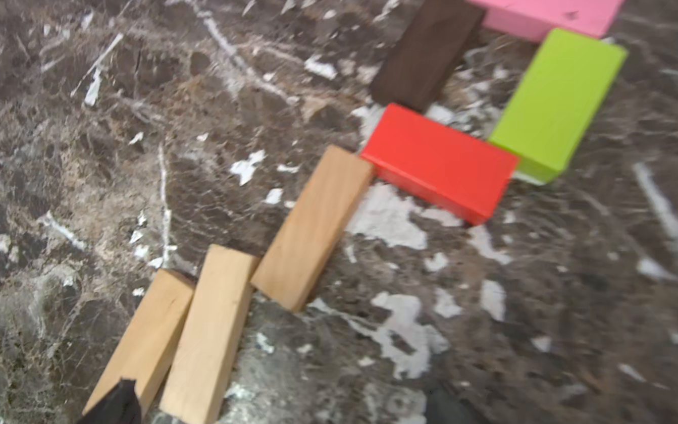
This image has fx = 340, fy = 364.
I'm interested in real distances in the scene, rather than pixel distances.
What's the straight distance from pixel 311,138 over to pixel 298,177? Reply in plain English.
They're about 0.023 meters apart.
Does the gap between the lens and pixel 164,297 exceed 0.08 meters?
Yes
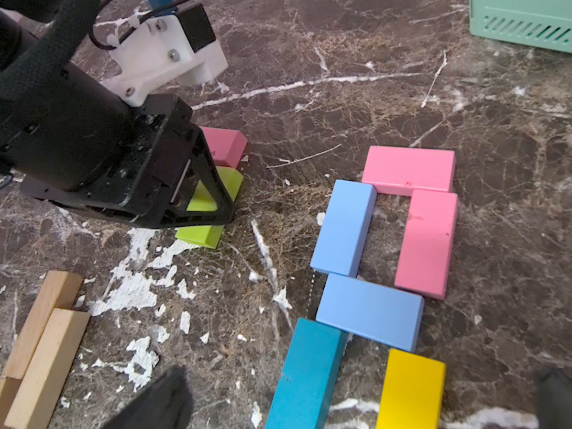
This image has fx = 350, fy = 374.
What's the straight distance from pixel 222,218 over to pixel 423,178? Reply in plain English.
They're about 0.151 meters apart.
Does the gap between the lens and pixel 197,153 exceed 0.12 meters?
Yes
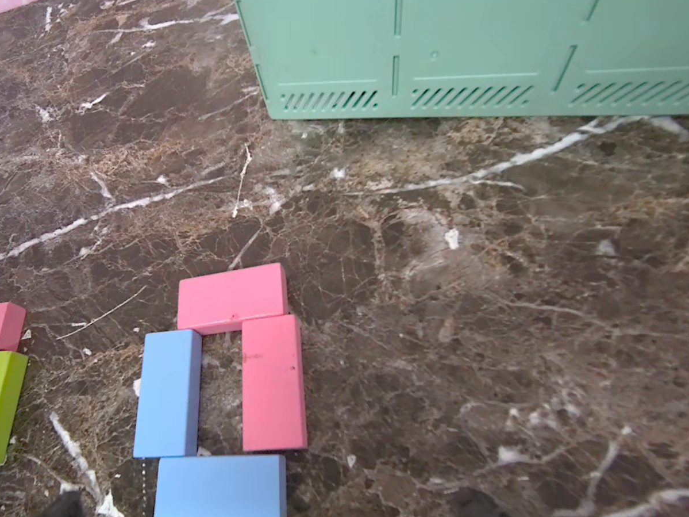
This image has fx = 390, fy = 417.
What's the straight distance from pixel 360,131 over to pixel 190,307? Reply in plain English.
They're about 0.150 meters apart.
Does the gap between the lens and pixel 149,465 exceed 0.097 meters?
Yes
